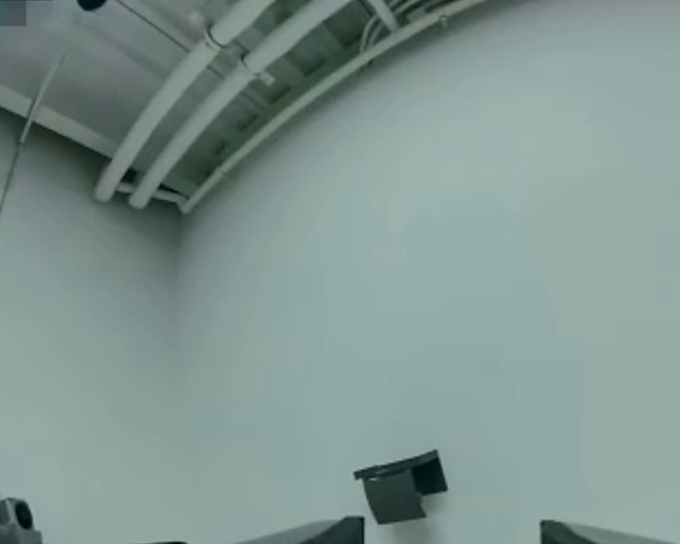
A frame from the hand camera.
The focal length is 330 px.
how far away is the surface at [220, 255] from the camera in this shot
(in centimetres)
The surface at [220, 255] sits about 155.3 centimetres away.
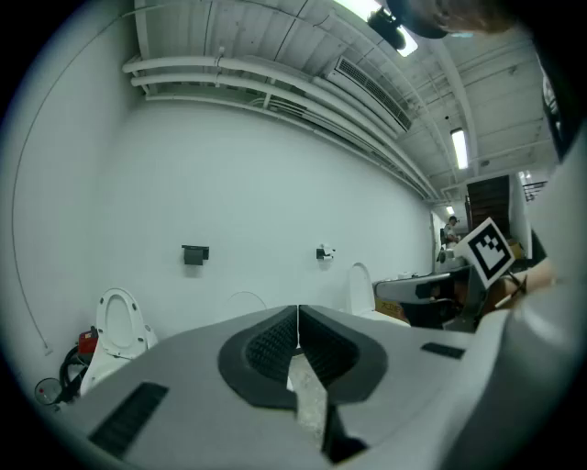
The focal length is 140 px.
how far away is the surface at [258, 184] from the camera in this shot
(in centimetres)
The surface at [258, 184] sits about 115.8 centimetres away.
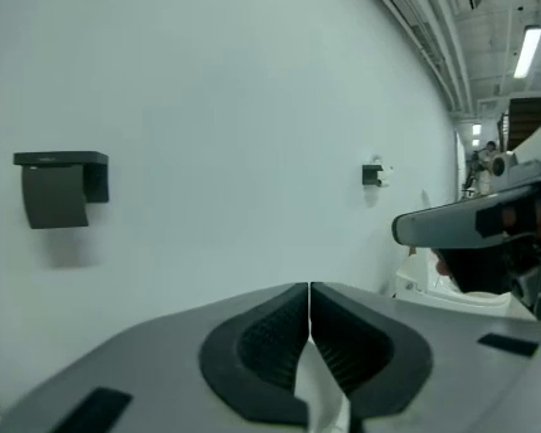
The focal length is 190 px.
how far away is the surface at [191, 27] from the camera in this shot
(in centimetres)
The surface at [191, 27] sits about 35.8 centimetres away.
